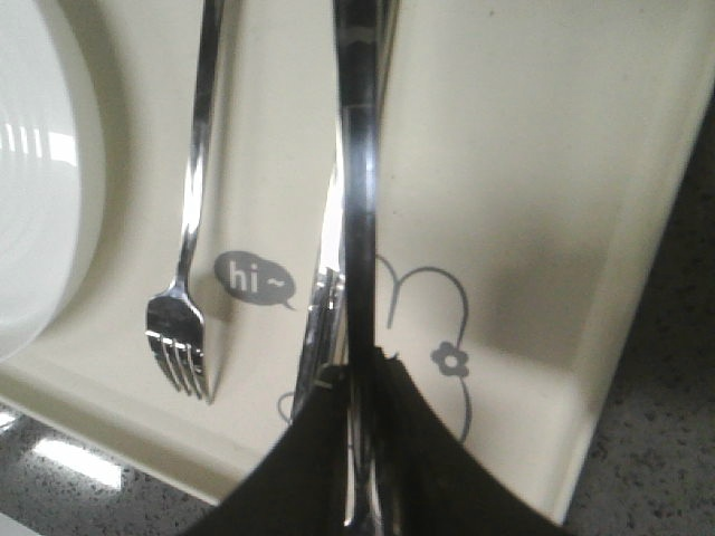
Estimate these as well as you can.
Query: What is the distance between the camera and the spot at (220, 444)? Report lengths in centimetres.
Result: The camera is 21.4 centimetres from the spot at (220, 444).
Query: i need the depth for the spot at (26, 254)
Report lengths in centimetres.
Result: About 22.5 centimetres from the camera.
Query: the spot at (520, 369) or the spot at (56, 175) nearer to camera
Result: That's the spot at (520, 369).
